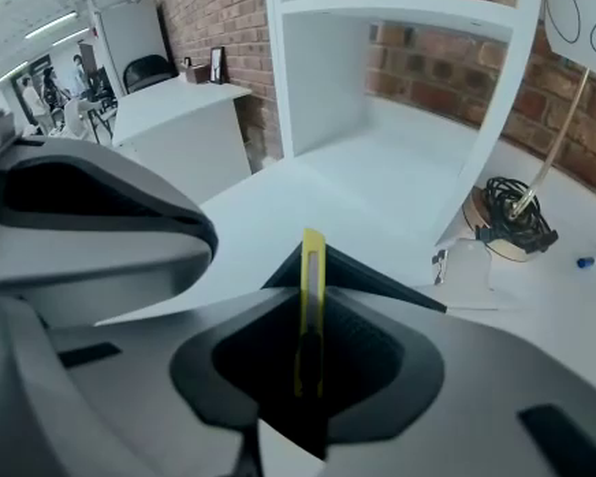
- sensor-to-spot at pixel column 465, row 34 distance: 18.8 centimetres
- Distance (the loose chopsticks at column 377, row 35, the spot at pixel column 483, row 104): not in the image
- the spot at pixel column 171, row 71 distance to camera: 138.2 centimetres
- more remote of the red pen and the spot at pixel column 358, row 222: not found
